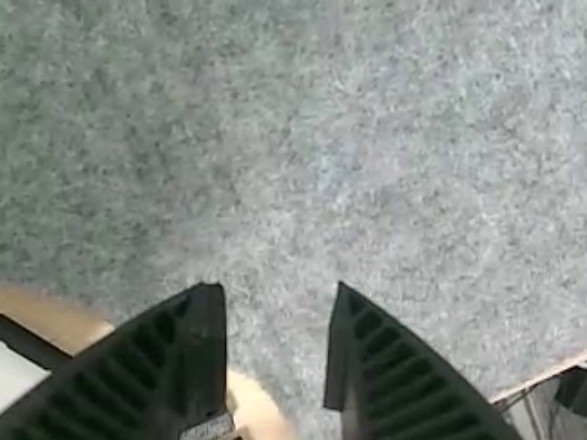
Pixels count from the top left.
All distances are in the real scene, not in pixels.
Operator: The point at (225, 194) is how far from the point at (153, 183)?
Robot: 2.0cm
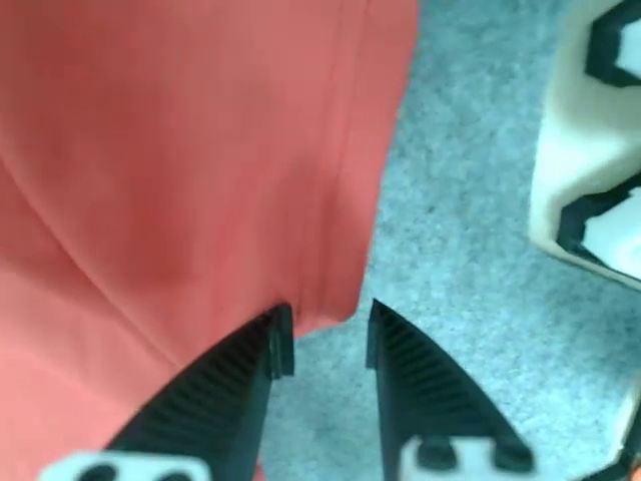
Operator: The point at (430, 134) is how far from the point at (570, 19)?
Robot: 4.2cm
